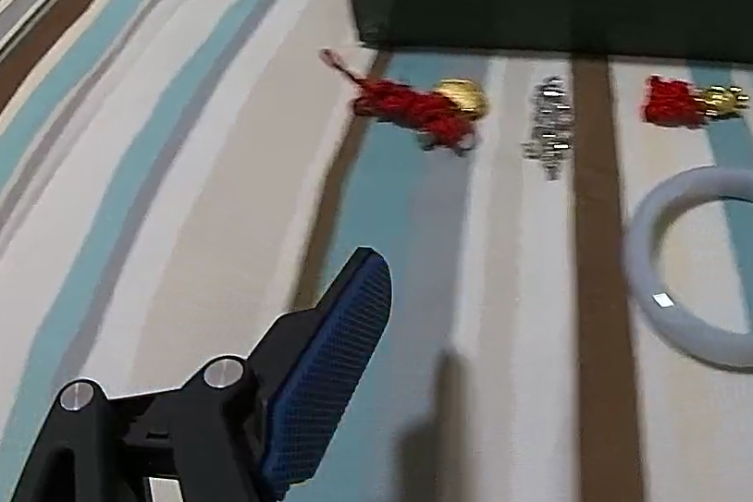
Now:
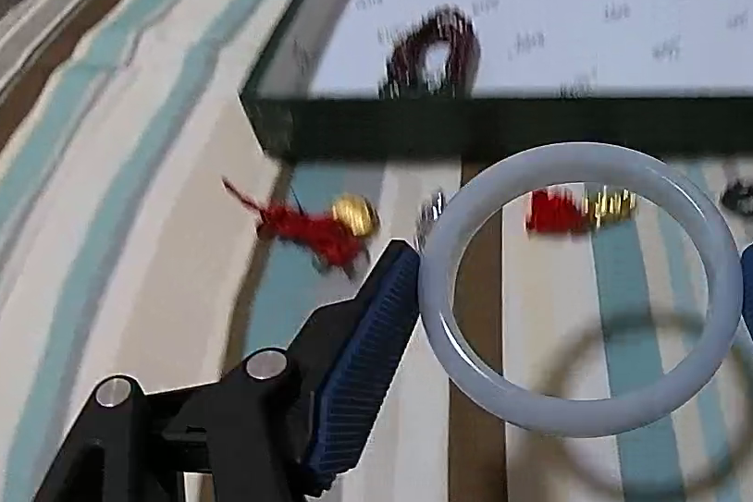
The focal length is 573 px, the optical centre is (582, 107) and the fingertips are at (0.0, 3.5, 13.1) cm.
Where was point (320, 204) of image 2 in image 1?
[425, 84]
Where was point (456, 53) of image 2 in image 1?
out of view
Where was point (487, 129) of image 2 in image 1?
[592, 30]
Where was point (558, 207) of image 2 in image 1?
[674, 97]
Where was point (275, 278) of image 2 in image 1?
[372, 155]
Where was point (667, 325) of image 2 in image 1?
out of view
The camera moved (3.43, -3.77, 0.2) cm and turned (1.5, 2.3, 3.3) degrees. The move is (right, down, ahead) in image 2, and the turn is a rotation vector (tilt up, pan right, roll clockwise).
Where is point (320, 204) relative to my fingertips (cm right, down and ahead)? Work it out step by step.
Same point in image 1: (425, 84)
Lens distortion: too large to triangulate
Depth ≈ 21.0 cm
Right of the camera ≈ -10.5 cm
Down from the camera ≈ 3.9 cm
Offset = (right, down, depth) - fingertips = (-10.5, 3.9, 21.0) - (0.0, 3.5, 13.1) = (-10.5, 0.4, 7.9) cm
Would closing now pinch that exact spot? no
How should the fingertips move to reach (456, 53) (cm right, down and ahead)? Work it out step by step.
Same point in image 1: out of view, so can't triangulate
Depth ≈ 27.7 cm
Right of the camera = (x - centre x) * depth / focal length = (456 - 582) * 27.7 / 573 = -6.1 cm
Down from the camera = (y - centre y) * depth / focal length = (53 - 107) * 27.7 / 573 = -2.6 cm
Offset = (right, down, depth) - fingertips = (-6.1, -2.6, 27.7) - (0.0, 3.5, 13.1) = (-6.1, -6.1, 14.6) cm
Would closing now pinch that exact spot? no
